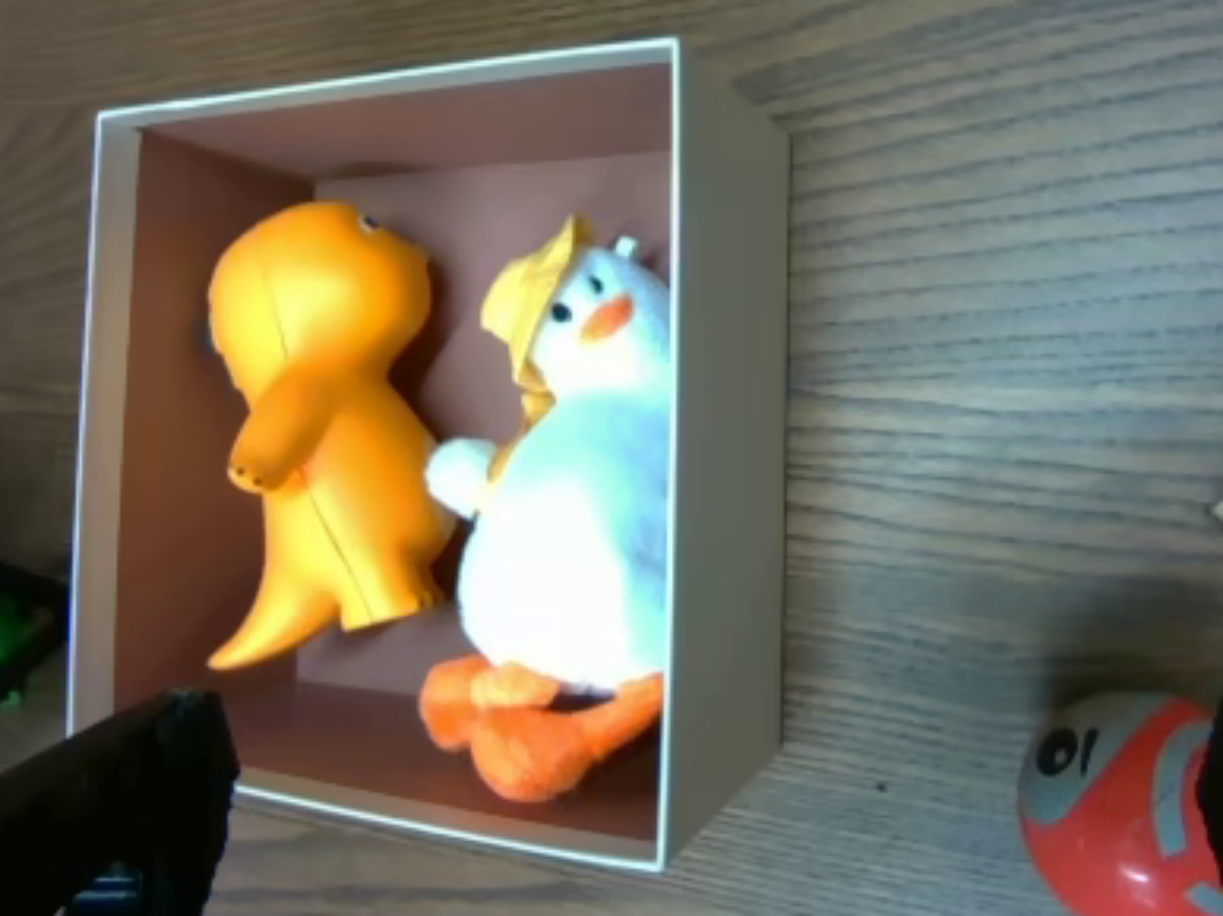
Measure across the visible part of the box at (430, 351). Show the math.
True size ≈ 19.5 cm
Edge pixels: (421, 827), (437, 66)
Size in pixels = √((437 - 421)² + (827 - 66)²) = 761 px
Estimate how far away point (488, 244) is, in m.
0.358
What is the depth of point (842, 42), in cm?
31.7
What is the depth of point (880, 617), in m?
0.303
